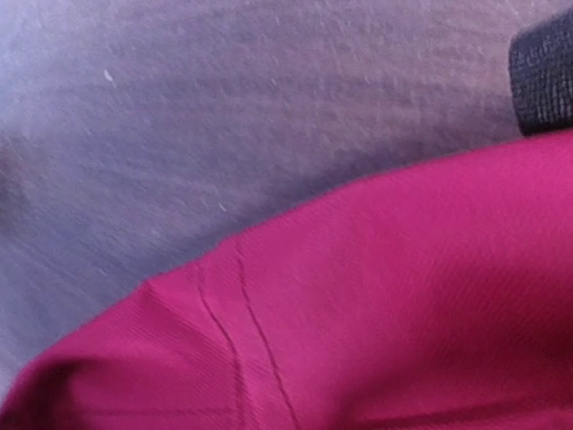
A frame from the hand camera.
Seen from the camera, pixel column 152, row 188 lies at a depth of 16 cm.
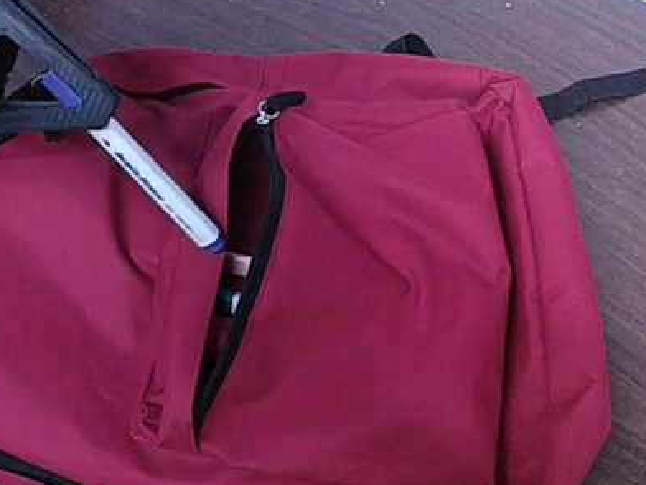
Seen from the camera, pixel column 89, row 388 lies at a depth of 27 cm.
